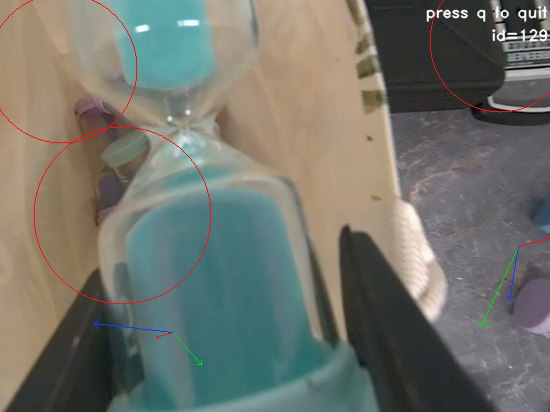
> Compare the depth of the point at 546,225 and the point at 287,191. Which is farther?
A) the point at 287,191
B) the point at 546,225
B
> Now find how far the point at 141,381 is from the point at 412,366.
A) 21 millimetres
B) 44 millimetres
B
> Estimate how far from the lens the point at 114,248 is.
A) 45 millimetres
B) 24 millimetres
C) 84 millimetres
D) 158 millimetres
C
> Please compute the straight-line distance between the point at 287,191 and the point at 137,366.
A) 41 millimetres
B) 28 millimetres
A
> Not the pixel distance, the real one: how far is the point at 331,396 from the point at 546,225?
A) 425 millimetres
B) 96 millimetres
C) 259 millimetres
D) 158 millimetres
A
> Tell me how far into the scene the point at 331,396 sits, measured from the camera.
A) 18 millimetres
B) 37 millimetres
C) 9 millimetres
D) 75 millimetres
D
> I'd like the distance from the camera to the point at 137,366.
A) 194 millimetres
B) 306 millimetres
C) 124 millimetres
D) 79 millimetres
D
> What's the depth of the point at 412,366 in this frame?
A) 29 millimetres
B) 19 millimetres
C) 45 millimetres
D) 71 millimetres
D
